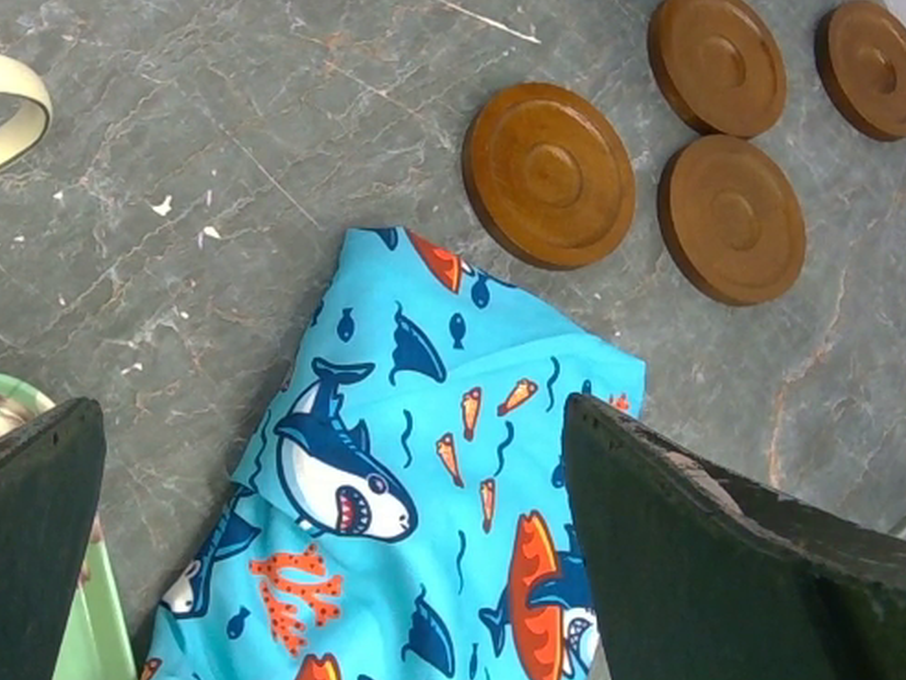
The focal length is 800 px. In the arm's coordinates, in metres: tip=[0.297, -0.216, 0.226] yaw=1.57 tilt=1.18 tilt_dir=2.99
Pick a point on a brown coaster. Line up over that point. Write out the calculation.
Brown coaster: at (545, 157)
Where the gripper would land: (161, 481)
Gap right in the image ~ 0.204 m
Gap up in the image ~ 0.181 m
Image right, in the arm's axes = (cos(yaw), sin(yaw)) = (cos(1.57), sin(1.57)) = (0.001, 1.000)
Image up, in the arm's axes = (-sin(yaw), cos(yaw)) = (-1.000, 0.001)
Move = gap right * image right + gap up * image up = 0.204 * (0.001, 1.000) + 0.181 * (-1.000, 0.001) = (-0.181, 0.204) m
Goal = tip + move = (0.297, -0.216) + (-0.181, 0.204) = (0.116, -0.012) m
Length of the move = sqrt((-0.181)**2 + 0.204**2) = 0.273 m
Lined up to begin with (within 0.02 m)? 0.273 >= 0.02, so no
